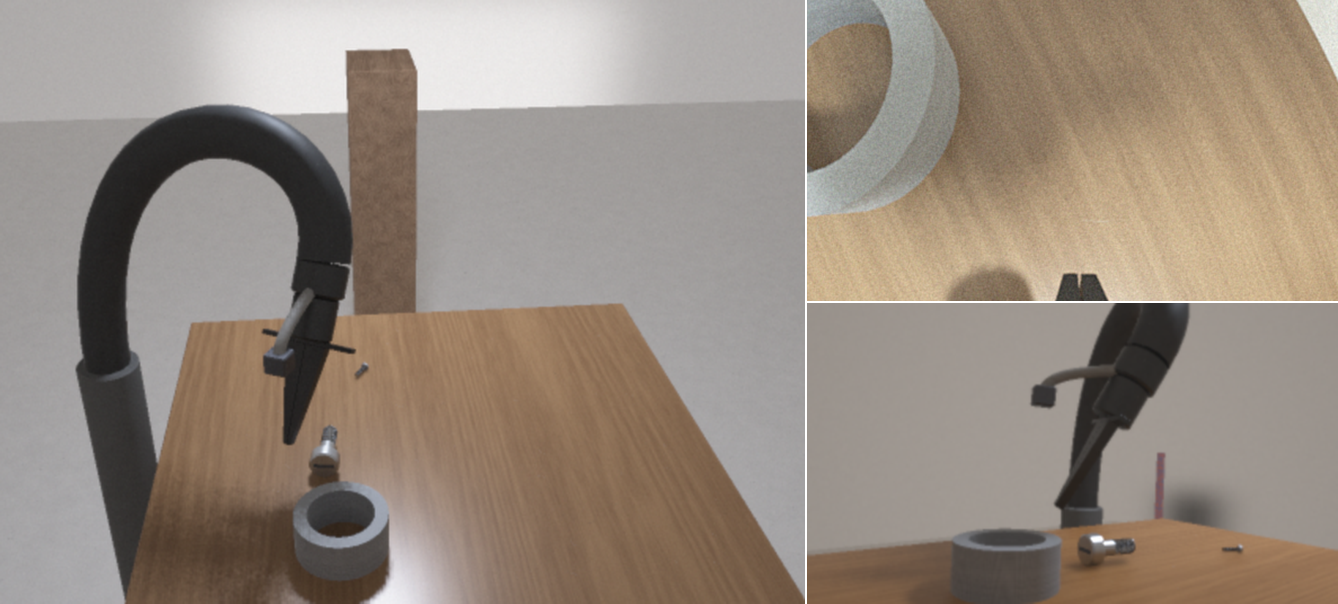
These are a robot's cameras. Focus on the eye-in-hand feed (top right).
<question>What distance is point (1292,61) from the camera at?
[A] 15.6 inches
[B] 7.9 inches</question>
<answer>B</answer>
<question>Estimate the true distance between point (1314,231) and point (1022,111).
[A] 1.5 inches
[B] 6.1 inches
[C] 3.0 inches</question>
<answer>B</answer>
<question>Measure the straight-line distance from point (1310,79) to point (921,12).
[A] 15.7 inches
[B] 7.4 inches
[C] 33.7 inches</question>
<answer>B</answer>
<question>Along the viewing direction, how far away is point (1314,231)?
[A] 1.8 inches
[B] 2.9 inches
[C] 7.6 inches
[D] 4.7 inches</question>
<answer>C</answer>
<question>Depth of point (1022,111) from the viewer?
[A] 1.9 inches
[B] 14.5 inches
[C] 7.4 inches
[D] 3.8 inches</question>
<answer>C</answer>
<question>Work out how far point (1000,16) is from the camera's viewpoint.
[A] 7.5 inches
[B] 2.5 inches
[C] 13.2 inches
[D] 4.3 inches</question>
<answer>A</answer>
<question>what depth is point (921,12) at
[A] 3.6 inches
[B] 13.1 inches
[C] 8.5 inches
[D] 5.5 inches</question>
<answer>D</answer>
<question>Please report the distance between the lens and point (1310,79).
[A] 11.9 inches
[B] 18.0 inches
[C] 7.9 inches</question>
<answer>C</answer>
